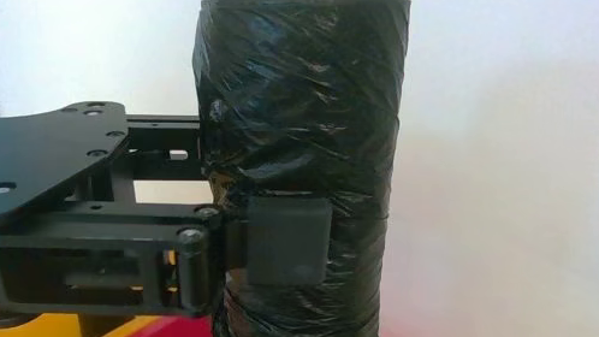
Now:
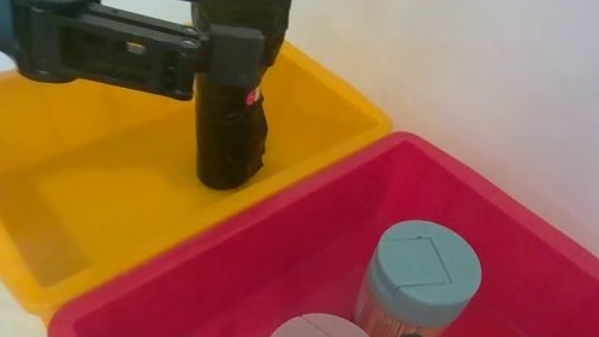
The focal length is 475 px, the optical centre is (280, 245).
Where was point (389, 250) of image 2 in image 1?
out of view
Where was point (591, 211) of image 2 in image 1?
[385, 312]
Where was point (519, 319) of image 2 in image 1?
out of view
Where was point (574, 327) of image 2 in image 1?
out of view
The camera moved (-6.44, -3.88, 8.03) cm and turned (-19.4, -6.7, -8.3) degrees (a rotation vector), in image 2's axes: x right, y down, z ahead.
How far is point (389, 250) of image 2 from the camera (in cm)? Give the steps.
Same point in image 1: out of view, so can't triangulate
Depth ≈ 22.4 cm
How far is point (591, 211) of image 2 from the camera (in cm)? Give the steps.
Same point in image 1: (385, 312)
Lens distortion: small
Without the rotation = (385, 312) rotated by (19.4, 6.7, 8.3) degrees = (447, 169)
Parallax in x = 447 - 591 = -144 px
Pixels from centre = 447 - 280 = 167 px
Depth = (focal length × move right - pixels from centre × move ahead) / parallax = (475 × (-6.44) - 167 × 8.03) / (-144) = (-3059 - 1341.01) / (-144) = -4400.01 / (-144) = 30.6 cm
